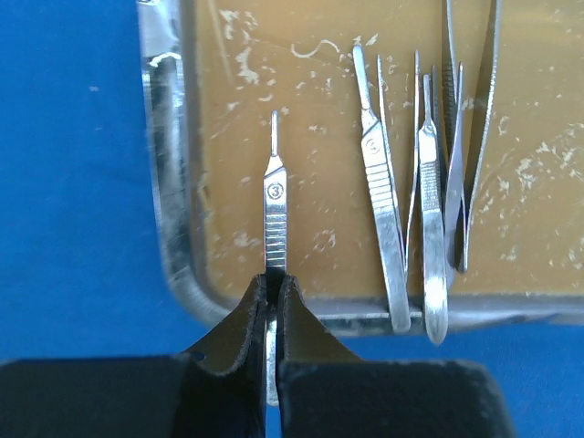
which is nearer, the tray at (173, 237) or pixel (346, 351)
pixel (346, 351)
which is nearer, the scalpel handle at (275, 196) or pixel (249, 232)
the scalpel handle at (275, 196)
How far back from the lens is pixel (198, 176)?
14.3 centimetres
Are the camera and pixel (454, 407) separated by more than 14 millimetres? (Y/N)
Y
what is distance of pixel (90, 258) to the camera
15.7 centimetres
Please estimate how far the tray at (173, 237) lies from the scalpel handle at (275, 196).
4.6 centimetres
